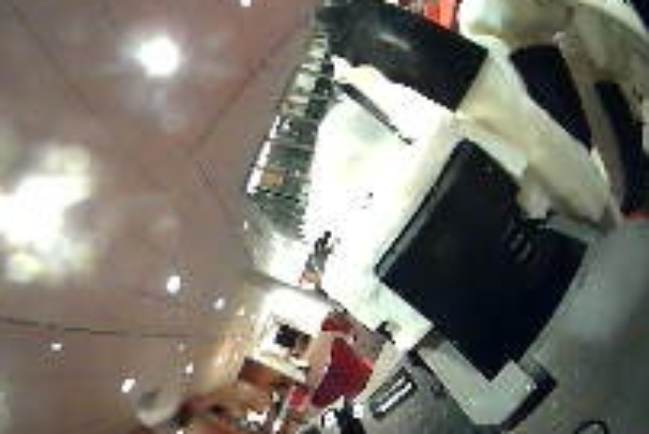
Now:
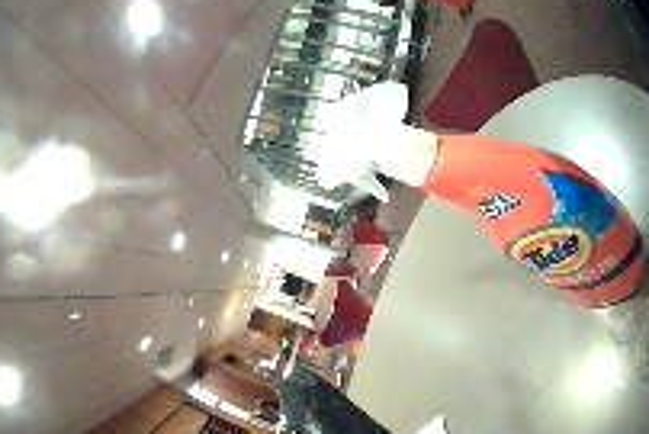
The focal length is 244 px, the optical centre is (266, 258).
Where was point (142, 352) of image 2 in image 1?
[124, 393]
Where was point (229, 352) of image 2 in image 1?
[217, 401]
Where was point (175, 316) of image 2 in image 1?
[162, 360]
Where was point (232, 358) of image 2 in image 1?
[220, 409]
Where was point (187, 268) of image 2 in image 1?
[180, 312]
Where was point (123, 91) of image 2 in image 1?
[133, 128]
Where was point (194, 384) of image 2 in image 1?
[175, 432]
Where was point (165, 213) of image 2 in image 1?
[162, 252]
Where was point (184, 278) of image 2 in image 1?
[176, 322]
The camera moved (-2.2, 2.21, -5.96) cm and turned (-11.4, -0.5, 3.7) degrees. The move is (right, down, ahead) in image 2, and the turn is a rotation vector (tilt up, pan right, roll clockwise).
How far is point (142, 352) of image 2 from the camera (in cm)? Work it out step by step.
Match in image 1: (124, 393)
Lens distortion: too large to triangulate
Depth by eye ≈ 348.9 cm
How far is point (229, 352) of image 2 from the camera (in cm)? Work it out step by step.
Match in image 1: (217, 401)
Lens distortion: too large to triangulate
Depth by eye ≈ 635.1 cm
